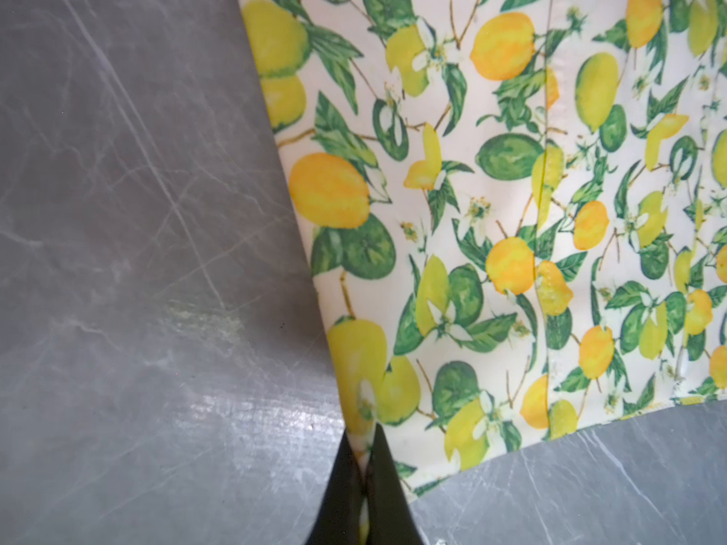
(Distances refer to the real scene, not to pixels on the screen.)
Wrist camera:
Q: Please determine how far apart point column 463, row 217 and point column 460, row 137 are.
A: The distance from point column 463, row 217 to point column 460, row 137 is 1.3 inches.
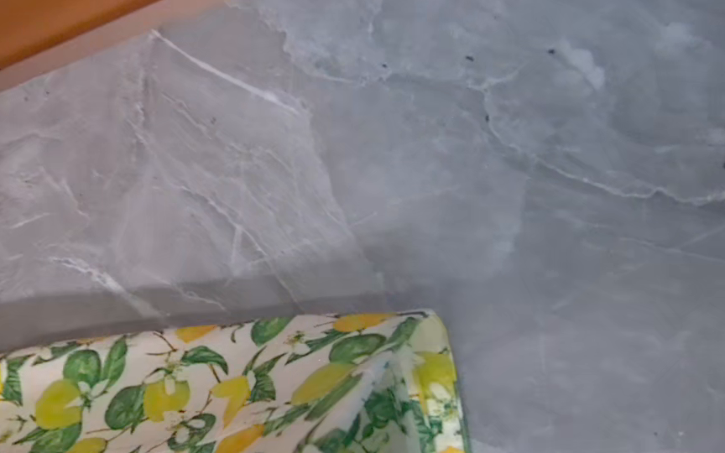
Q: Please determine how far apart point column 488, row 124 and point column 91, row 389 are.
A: The distance from point column 488, row 124 to point column 91, row 389 is 8.1 inches.
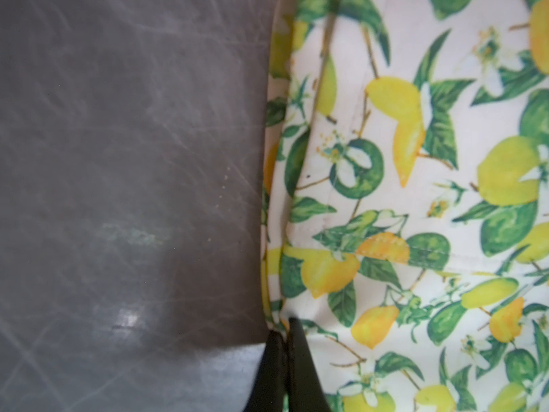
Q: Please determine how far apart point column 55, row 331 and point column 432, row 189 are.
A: The distance from point column 55, row 331 to point column 432, row 189 is 5.4 inches.
